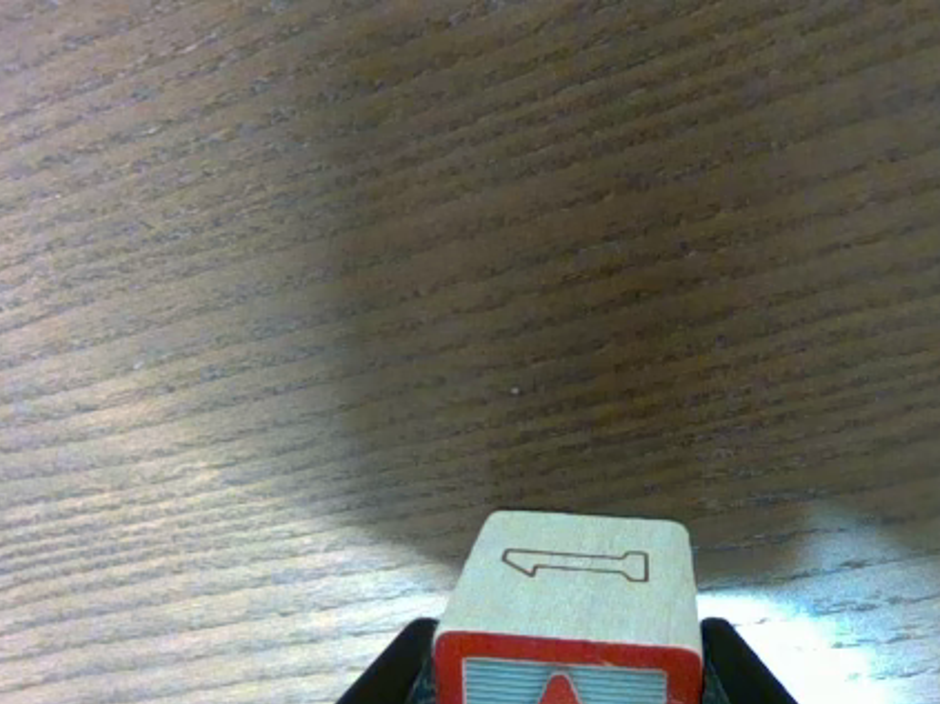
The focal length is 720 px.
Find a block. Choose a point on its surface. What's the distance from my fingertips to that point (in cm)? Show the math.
Where the fingertips would meet: pixel (553, 656), depth ≈ 9.5 cm
Block: pixel (567, 651), depth ≈ 7.7 cm
Forward = object depth − fingertip depth = 7.7 − 9.5 = -1.8 cm
Right of the fingertips ≈ 0.2 cm
Down from the fingertips ≈ -0.7 cm
Distance = √(forward² + right² + down²) = √((-1.8)² + 0.2² + (-0.7)²) = 1.9 cm
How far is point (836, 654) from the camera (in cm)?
10.9
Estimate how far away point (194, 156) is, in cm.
9.9
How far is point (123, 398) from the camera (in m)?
0.11
